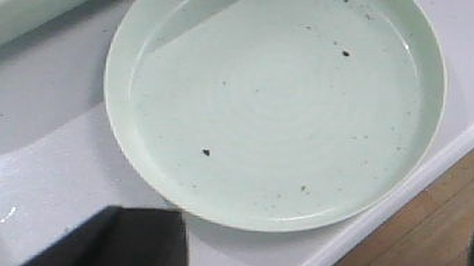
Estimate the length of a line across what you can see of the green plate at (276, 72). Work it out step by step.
Real span: about 18.4 cm
Opposite edges: (105, 85), (445, 85)
Span in the image = 445 - 105 = 340 px
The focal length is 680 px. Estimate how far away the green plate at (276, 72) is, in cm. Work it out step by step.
Distance = focal length * real span / span in the image = 680 * 18.4 / 340 = 36.8 cm
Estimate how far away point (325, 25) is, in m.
0.410
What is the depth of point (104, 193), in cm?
35.7
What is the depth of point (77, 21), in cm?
40.5
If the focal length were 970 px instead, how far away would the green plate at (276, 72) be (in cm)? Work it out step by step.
Distance = focal length * real span / span in the image = 970 * 18.4 / 340 = 52.5 cm
